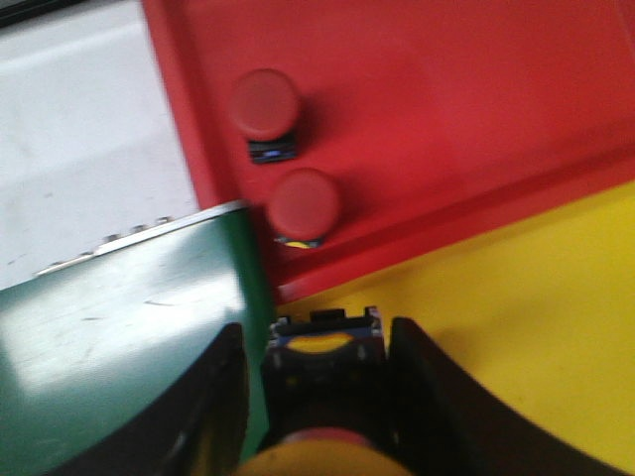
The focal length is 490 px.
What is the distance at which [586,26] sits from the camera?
34.0cm

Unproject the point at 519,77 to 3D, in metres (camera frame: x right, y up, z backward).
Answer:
(0.140, 0.102, -0.337)

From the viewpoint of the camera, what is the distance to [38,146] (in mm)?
333

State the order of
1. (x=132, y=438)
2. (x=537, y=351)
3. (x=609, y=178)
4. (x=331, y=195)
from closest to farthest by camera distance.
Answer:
(x=132, y=438), (x=331, y=195), (x=609, y=178), (x=537, y=351)

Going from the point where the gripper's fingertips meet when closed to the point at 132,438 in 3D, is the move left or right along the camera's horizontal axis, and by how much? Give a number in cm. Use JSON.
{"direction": "left", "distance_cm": 2.9}

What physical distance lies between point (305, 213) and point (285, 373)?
0.492 ft

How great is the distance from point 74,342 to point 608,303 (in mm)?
324

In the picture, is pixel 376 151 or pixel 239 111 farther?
pixel 376 151

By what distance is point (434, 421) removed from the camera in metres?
0.080

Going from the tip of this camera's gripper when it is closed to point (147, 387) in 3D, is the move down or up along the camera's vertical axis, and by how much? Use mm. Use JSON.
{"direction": "down", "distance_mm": 50}

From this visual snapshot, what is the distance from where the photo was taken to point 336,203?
252 millimetres

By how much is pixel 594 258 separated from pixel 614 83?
0.395 ft

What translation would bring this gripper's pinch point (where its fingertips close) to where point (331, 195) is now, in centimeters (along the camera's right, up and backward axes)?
(0.6, 4.8, -13.5)

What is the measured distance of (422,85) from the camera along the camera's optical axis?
1.103ft

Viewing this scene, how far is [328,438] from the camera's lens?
0.084 meters

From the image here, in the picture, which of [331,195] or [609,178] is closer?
[331,195]

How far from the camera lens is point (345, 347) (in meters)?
0.107

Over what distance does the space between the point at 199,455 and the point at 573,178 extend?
29.7cm

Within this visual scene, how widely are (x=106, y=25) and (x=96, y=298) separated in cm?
20.0

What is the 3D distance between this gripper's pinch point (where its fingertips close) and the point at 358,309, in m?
0.208

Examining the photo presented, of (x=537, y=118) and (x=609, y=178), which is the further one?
(x=537, y=118)

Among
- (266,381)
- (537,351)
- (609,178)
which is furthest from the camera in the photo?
(537,351)

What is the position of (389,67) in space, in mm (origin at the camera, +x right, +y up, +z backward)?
(52, 109, -337)

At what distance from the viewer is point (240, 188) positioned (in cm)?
32.7

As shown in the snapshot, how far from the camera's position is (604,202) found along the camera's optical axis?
0.329 m

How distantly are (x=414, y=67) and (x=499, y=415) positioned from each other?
299 mm

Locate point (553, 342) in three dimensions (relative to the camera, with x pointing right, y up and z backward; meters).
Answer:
(0.156, -0.076, -0.322)
